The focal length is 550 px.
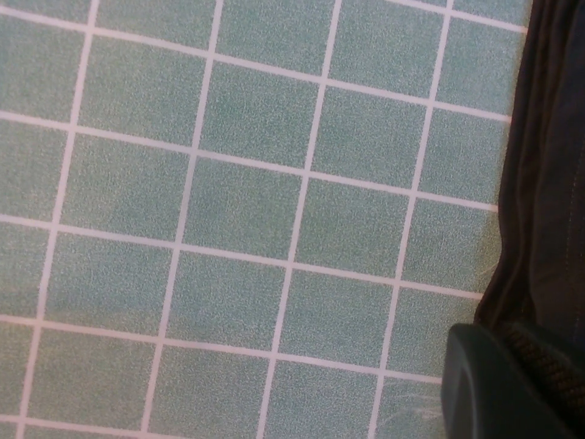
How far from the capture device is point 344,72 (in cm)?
23.4

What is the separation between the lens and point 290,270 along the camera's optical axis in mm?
233

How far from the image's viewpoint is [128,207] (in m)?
0.222

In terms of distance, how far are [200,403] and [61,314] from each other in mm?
67

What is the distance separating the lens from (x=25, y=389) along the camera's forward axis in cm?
21.8

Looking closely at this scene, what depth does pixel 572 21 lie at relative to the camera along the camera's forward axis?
0.243 meters

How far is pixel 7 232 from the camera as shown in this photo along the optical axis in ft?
0.708

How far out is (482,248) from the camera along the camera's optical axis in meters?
0.246

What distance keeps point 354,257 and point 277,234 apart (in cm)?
3.5

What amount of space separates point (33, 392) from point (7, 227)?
6.7cm

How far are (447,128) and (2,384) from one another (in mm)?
212

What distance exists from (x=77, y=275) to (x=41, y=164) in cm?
4.6

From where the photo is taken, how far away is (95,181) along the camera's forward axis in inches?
8.67

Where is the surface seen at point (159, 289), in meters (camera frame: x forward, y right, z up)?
(0.225, -0.055, -0.029)

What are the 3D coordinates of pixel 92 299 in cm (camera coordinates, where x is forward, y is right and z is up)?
(22.1, -8.1, -3.2)

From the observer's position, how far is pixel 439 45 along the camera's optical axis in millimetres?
240

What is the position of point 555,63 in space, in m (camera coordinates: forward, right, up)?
(0.241, 0.113, 0.067)

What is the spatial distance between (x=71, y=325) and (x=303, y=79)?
13.8cm
